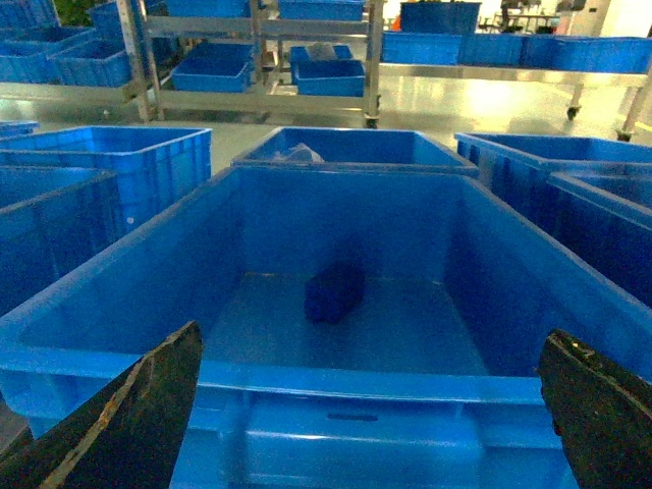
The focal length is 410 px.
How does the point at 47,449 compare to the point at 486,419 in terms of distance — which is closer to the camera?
the point at 47,449

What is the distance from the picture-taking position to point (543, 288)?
1.004ft

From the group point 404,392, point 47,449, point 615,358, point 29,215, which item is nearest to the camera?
point 47,449

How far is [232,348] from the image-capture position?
1.457 feet

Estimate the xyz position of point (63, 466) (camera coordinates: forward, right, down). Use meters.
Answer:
(0.061, -0.041, 0.032)

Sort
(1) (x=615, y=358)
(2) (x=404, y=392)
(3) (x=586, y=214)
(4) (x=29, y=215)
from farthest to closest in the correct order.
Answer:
(3) (x=586, y=214)
(4) (x=29, y=215)
(1) (x=615, y=358)
(2) (x=404, y=392)

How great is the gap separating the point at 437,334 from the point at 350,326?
0.331ft

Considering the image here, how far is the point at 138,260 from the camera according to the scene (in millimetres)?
287

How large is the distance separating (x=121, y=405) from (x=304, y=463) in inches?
4.40

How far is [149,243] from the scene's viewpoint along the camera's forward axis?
0.30 m

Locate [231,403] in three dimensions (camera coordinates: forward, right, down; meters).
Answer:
(0.163, -0.041, 0.060)

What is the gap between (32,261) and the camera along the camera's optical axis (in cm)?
38.8

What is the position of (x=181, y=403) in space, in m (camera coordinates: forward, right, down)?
(0.091, -0.034, 0.034)

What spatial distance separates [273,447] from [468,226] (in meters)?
0.39

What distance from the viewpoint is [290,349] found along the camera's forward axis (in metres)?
0.45

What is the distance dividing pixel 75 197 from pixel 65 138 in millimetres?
580

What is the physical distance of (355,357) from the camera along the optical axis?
439 mm

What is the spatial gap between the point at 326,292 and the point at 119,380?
0.40 meters

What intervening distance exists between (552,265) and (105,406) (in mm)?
299

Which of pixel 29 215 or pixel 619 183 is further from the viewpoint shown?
pixel 619 183

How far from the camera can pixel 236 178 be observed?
1.774 feet

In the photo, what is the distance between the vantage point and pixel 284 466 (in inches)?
6.59

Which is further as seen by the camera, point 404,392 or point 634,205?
point 634,205
